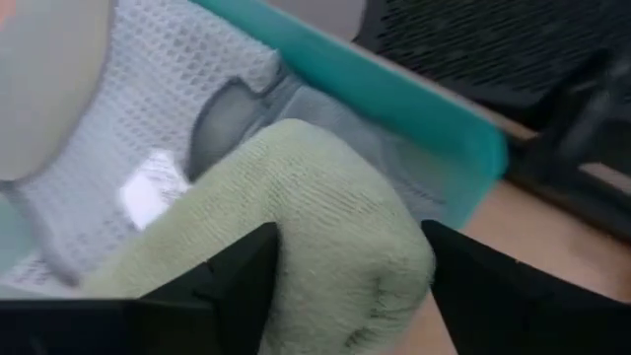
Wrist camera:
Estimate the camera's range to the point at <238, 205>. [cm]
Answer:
11.7 cm.
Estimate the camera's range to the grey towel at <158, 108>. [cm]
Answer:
19.6 cm.
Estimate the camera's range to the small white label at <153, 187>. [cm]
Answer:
18.4 cm.
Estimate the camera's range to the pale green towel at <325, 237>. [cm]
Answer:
9.7 cm.
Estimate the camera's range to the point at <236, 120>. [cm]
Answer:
18.3 cm.
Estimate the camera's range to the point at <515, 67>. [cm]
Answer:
18.7 cm.
